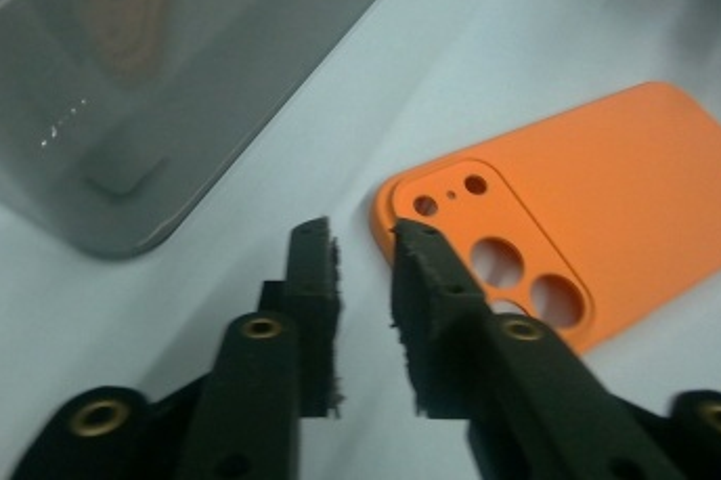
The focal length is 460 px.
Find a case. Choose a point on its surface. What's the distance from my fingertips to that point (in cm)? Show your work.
Where the fingertips would meet: pixel (361, 258), depth ≈ 11.4 cm
Case: pixel (592, 237), depth ≈ 15.2 cm
Ahead = object depth - fingertip depth = 15.2 - 11.4 = 3.8 cm
Right of the fingertips ≈ 8.1 cm
Down from the fingertips ≈ -0.4 cm
Straight-line distance = sqrt(ahead^2 + right^2 + down^2) = sqrt(3.8^2 + 8.1^2 + (-0.4)^2) = 9.0 cm
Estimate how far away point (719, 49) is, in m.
0.228
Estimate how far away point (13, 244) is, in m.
0.140
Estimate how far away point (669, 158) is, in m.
0.173
